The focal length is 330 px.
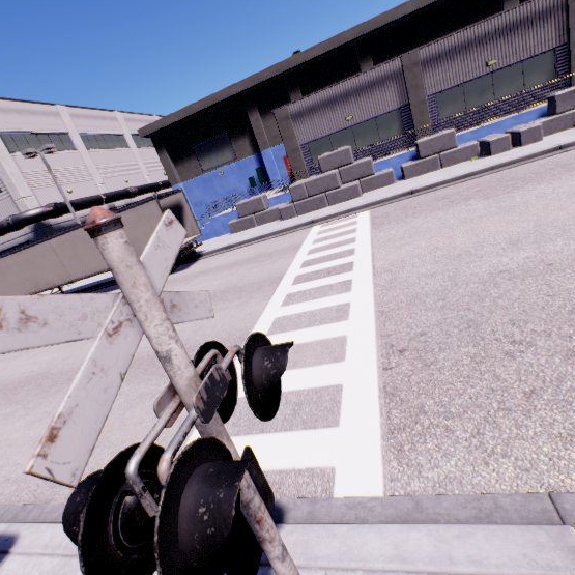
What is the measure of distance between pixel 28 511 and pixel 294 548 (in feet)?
13.8

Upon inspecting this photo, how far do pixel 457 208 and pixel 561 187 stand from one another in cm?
278

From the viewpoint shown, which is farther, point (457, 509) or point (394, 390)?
point (394, 390)

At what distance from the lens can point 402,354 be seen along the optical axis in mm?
5164

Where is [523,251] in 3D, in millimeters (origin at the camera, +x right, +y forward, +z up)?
(4954, 6957, 762)

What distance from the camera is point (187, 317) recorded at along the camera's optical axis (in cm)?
152

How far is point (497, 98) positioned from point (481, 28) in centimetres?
373

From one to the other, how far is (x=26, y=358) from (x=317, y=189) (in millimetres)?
15870

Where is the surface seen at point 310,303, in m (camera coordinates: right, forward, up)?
(0.56, 8.20, -0.38)

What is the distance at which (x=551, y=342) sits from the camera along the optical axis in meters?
4.37

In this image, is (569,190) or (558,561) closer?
(558,561)

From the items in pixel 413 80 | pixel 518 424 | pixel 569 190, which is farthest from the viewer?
pixel 413 80

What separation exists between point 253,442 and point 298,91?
29735mm

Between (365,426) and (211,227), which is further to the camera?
(211,227)

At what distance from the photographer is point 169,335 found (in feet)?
3.95

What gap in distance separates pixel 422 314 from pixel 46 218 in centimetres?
2991

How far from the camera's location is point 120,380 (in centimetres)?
109

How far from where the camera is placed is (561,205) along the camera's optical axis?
856cm

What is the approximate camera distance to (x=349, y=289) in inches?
321

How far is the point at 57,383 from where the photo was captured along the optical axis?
350 inches

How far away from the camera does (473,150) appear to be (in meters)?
17.9

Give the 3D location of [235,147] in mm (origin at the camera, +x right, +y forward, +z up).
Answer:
(-4872, 31100, 13157)

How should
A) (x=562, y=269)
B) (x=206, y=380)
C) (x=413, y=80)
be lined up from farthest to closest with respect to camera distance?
(x=413, y=80), (x=562, y=269), (x=206, y=380)
